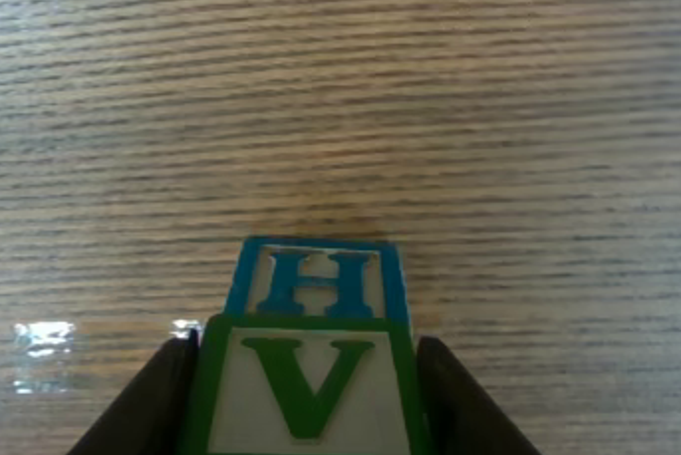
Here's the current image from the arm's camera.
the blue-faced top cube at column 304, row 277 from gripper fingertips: 16 millimeters
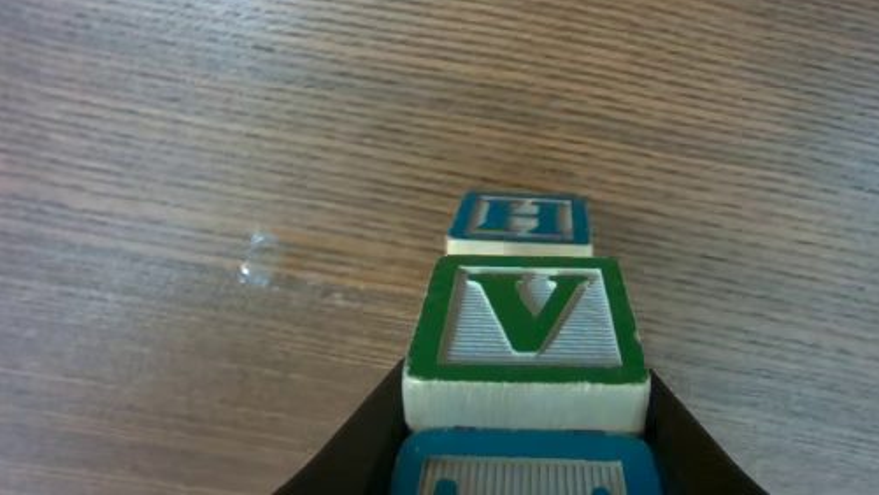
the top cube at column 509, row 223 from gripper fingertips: 32 millimeters
